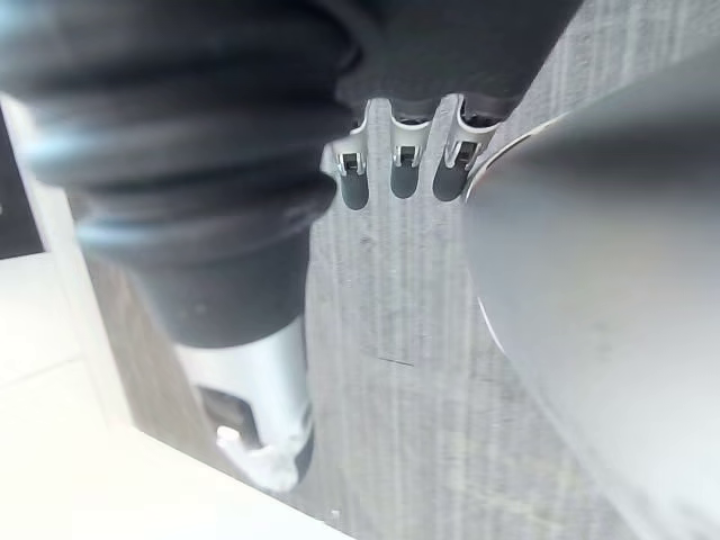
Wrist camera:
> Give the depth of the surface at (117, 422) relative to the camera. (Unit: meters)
The range from the camera to the surface at (117, 422) is 1.499 m.
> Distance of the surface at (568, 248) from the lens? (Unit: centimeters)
Relative to the camera, the surface at (568, 248) sits at a depth of 9.5 cm.
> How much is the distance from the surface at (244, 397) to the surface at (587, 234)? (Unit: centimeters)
As the crow flies, the surface at (244, 397) to the surface at (587, 234) is 9.5 cm.
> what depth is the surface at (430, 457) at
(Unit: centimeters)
The surface at (430, 457) has a depth from the camera of 78.8 cm.
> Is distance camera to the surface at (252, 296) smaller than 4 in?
Yes.
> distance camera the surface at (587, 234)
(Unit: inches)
In camera coordinates, the surface at (587, 234) has a depth of 3.6 in.
